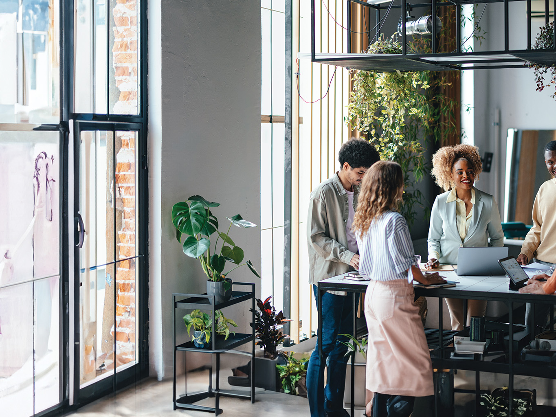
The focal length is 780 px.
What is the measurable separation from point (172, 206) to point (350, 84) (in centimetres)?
237

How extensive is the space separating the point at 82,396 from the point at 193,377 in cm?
87

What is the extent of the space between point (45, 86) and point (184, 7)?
129 cm

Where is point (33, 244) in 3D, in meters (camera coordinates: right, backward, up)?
(-1.39, -4.44, -0.20)

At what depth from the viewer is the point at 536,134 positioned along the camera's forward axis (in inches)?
394

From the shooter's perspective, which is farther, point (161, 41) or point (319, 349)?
point (161, 41)

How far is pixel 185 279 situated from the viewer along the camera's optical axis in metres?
5.52

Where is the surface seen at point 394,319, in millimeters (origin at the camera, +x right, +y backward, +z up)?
(545, -3649, -517)

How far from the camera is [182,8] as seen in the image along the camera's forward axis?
5.32 m

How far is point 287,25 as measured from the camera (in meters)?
6.53

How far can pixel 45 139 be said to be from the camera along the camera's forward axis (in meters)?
4.50

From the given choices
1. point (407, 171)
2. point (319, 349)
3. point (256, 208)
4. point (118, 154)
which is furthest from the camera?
point (407, 171)

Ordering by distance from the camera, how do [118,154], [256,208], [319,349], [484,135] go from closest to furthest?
[319,349]
[118,154]
[256,208]
[484,135]

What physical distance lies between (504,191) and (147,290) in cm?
619

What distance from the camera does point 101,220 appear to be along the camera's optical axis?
4.99 meters

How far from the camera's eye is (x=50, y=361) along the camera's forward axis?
458cm

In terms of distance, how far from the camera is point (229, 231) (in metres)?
5.67

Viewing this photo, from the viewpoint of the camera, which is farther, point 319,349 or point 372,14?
point 372,14

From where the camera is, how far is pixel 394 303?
3.64m

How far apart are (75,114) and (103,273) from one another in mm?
1041

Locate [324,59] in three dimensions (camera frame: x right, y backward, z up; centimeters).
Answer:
(26, -441, 85)

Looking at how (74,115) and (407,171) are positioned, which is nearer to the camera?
(74,115)

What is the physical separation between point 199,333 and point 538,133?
6574 millimetres
